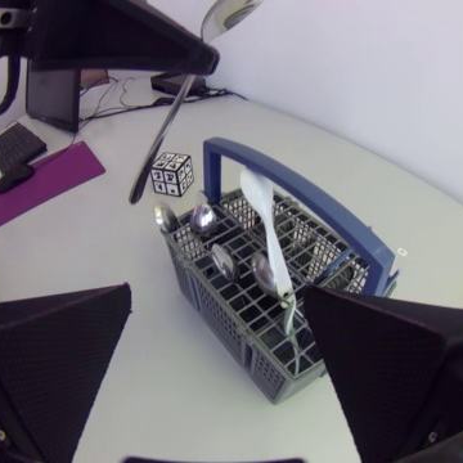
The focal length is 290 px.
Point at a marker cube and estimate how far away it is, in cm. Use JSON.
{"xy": [171, 174], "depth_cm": 52.9}
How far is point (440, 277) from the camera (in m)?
0.37
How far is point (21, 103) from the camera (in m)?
1.24
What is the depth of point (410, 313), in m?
0.05
